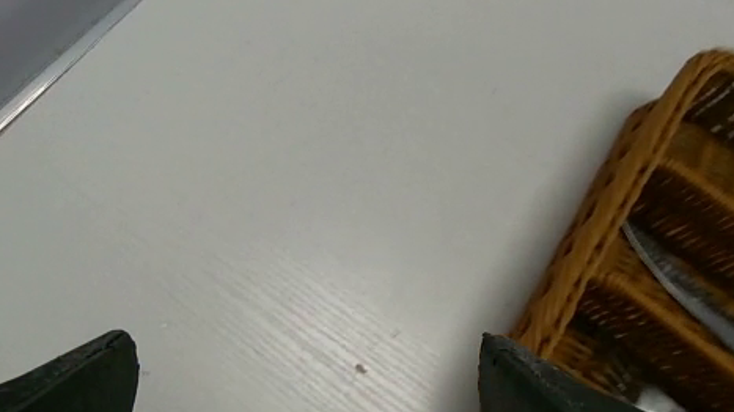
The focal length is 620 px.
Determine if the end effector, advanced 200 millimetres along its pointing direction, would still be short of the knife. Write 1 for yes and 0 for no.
0

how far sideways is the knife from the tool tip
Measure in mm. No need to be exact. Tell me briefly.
Roughly 233 millimetres to the right for the knife.

